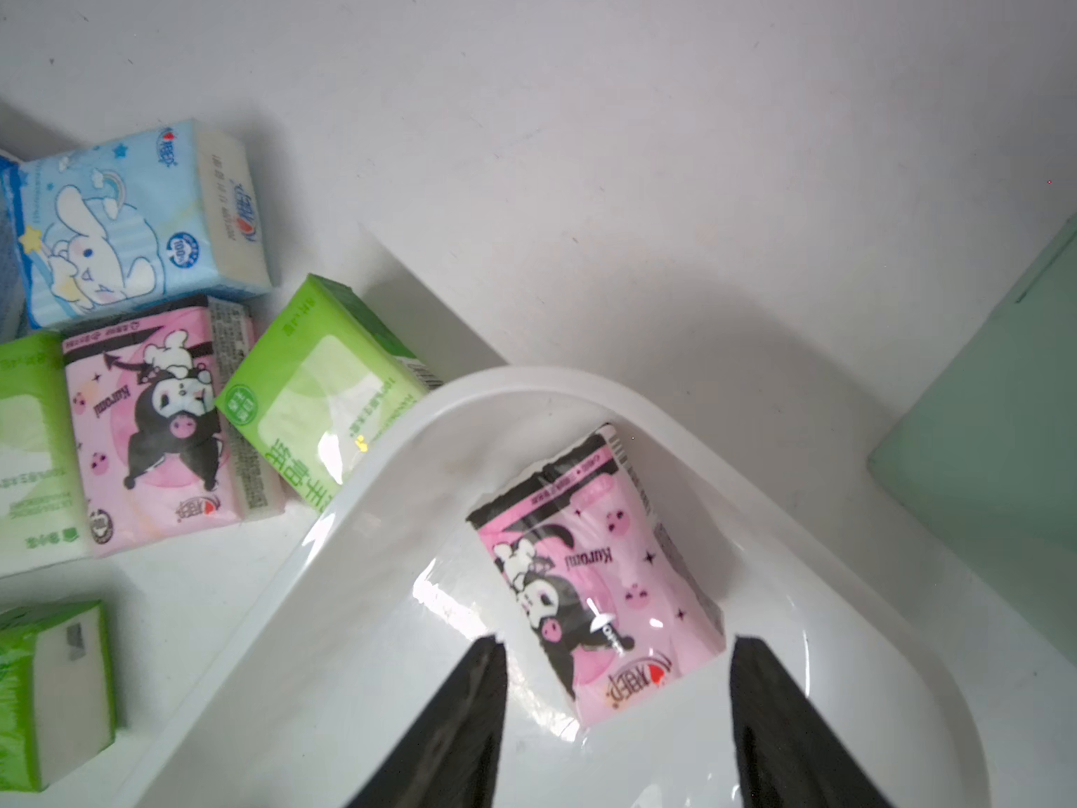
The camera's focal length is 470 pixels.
Sweeping across the image from its right edge, which of the green-and-white pocket tissue packet located at x=327, y=381 or the pink packet located at x=627, y=624 would the gripper draw level with first?
Answer:
The pink packet.
With the camera turned upside down around its lens axis, which side of the pink packet located at x=627, y=624 would the green-and-white pocket tissue packet located at x=327, y=381 be on, left or right?
Answer:
Right.
In pixel coordinates where y counts downward from the top row, which of the pink packet located at x=627, y=624 or the green-and-white pocket tissue packet located at x=327, y=381 has the larger y value?
Answer:
The pink packet.
